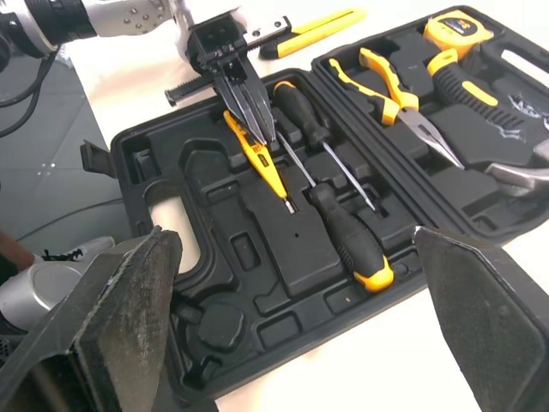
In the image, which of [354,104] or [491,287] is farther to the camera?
[354,104]

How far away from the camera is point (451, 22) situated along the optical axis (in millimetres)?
329

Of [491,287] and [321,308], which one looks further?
[321,308]

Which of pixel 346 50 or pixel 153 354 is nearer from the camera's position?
pixel 153 354

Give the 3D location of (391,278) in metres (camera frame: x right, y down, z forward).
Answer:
(0.073, 0.044, 0.209)

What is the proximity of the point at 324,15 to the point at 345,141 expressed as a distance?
0.779 feet

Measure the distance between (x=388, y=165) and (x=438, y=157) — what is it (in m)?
0.04

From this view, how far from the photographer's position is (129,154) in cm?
29.9

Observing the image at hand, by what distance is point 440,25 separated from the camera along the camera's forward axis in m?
0.33

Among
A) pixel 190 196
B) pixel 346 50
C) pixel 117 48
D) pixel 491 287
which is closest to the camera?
pixel 491 287

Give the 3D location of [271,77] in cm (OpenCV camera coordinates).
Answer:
(-0.3, -12.4, 31.8)

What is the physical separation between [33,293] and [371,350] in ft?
1.22

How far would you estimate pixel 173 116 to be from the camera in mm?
306

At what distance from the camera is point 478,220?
0.23 metres

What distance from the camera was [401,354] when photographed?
20.1 centimetres

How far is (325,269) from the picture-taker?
0.718 ft

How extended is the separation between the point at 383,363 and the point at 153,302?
169mm

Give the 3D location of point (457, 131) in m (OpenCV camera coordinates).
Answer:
(0.142, -0.059, 0.258)

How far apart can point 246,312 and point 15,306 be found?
31.2cm

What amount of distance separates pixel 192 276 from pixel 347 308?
0.10m

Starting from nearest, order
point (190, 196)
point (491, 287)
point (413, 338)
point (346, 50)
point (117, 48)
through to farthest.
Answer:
1. point (491, 287)
2. point (413, 338)
3. point (190, 196)
4. point (346, 50)
5. point (117, 48)

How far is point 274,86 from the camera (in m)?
0.32

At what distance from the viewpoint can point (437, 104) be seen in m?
0.30
